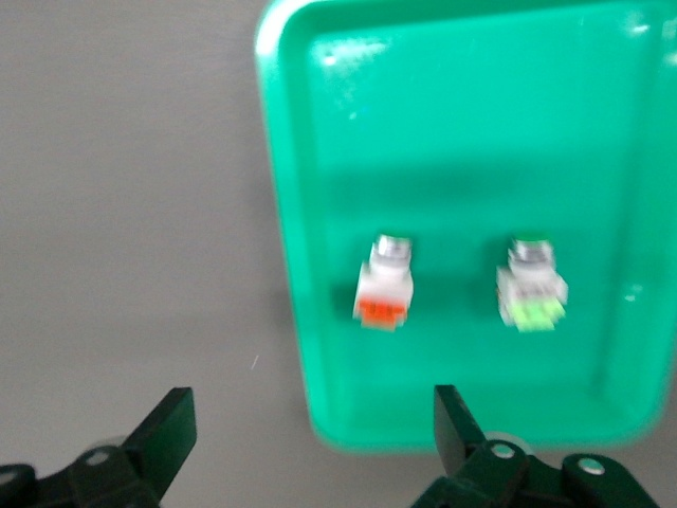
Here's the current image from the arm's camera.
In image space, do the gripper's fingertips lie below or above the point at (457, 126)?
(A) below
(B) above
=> (A) below
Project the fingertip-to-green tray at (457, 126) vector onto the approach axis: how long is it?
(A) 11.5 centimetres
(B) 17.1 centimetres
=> (A) 11.5 centimetres
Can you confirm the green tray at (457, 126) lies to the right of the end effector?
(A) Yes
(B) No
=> (A) Yes
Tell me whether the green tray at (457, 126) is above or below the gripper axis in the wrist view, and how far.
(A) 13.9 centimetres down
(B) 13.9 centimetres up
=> (B) 13.9 centimetres up
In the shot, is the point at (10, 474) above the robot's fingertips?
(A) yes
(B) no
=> (B) no
